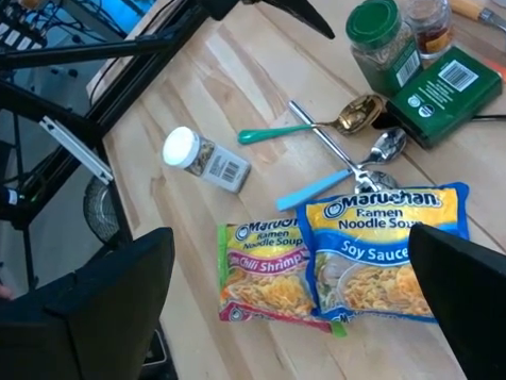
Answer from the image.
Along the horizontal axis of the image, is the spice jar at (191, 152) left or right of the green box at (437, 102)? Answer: left
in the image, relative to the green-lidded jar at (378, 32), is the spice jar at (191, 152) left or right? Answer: left
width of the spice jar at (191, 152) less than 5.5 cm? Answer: Yes
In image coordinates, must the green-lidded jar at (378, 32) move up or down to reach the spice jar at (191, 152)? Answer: down
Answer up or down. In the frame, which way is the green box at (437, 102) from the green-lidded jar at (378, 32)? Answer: down
